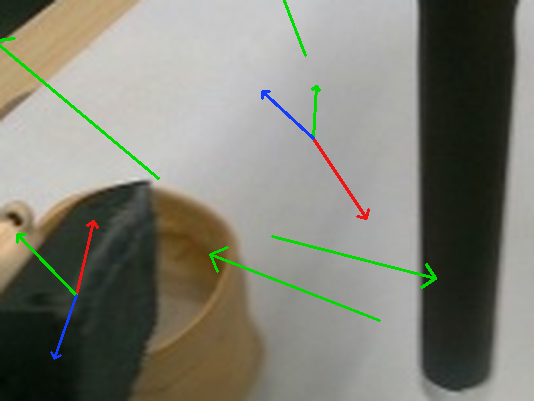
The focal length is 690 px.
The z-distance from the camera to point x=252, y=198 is 34.7 cm.
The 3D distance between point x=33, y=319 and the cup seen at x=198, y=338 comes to 14.5 cm.
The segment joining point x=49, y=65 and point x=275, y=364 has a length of 30.8 cm.
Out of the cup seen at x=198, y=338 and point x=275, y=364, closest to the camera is the cup seen at x=198, y=338.
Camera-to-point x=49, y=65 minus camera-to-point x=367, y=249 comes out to 17.6 cm.
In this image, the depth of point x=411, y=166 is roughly 34.9 cm.
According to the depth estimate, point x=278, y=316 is 29.6 cm from the camera.
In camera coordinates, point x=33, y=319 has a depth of 6.9 cm.
